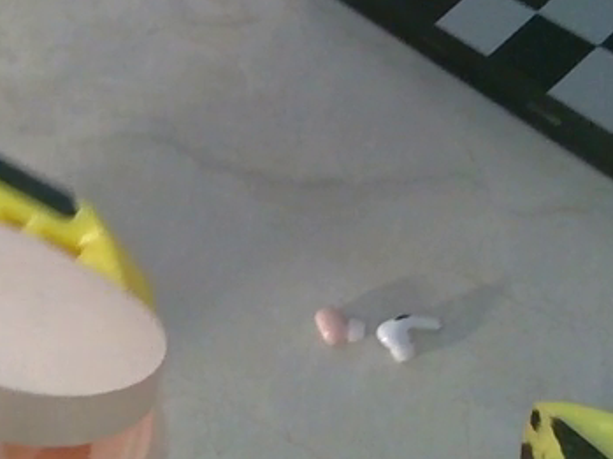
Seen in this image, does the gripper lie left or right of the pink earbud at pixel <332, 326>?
Left
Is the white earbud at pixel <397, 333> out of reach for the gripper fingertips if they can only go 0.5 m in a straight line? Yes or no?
No
